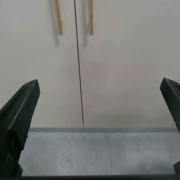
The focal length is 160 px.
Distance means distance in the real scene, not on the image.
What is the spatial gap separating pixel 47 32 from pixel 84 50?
11.3 centimetres

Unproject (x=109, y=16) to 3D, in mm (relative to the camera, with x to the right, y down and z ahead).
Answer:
(49, -188, 415)

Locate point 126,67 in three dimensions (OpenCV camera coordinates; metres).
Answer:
(0.115, -0.072, 0.519)

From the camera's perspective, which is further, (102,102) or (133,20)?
(102,102)

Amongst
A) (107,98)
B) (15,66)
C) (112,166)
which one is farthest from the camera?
(112,166)

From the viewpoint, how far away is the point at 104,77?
54.7 centimetres

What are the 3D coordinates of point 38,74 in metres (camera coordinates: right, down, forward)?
(-0.171, -0.053, 0.542)

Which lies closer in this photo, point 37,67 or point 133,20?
point 133,20

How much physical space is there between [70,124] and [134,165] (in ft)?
1.110

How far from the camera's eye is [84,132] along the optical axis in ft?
2.794

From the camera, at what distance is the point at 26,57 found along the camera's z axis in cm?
49.9

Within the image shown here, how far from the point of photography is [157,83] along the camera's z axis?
22.13 inches

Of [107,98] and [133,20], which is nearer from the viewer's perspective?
[133,20]

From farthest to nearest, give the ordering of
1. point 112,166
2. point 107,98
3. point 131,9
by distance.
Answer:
1. point 112,166
2. point 107,98
3. point 131,9

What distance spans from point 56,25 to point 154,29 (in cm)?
26.3

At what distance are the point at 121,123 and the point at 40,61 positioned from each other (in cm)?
42.8

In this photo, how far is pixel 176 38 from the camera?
453 millimetres

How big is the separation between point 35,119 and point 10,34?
379 mm

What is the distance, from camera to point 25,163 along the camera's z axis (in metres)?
0.731

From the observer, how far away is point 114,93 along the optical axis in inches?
23.48

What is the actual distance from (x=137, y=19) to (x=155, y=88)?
26.0 cm

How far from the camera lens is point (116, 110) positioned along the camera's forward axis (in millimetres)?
658

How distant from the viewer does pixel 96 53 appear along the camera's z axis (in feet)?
1.598
